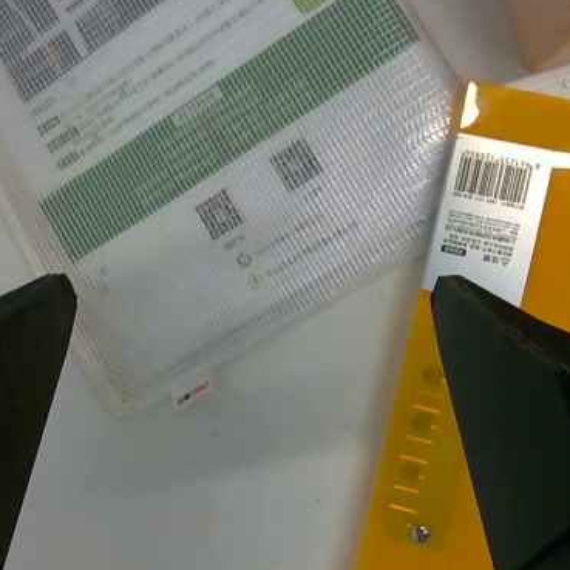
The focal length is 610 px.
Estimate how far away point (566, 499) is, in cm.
8.3
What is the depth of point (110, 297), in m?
0.314
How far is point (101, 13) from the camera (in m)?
0.310
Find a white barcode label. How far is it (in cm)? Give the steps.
Position in the image: (498, 179)
Endpoints: (439, 209), (538, 231)
Apparent size = sqrt((538 - 439)**2 + (231 - 209)**2) = 101 px
True size ~ 4.2 cm
Distance from the camera = focal length * true size / apparent size = 610 * 4.2 / 101 = 25.4 cm
